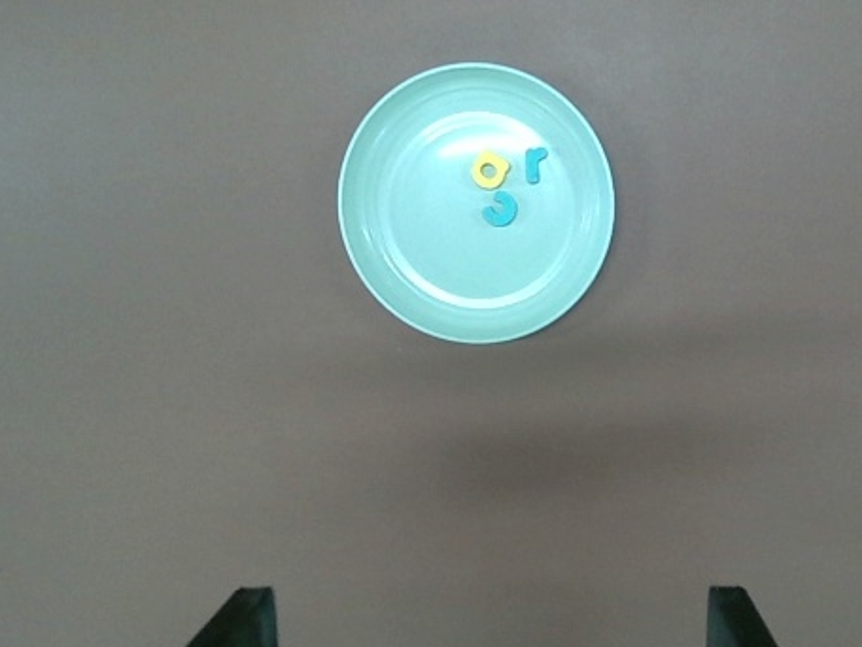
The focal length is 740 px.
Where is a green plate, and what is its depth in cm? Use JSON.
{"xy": [473, 260], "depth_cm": 54.3}
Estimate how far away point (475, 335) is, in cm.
54.0
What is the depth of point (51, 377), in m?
0.582
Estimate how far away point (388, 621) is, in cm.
60.8
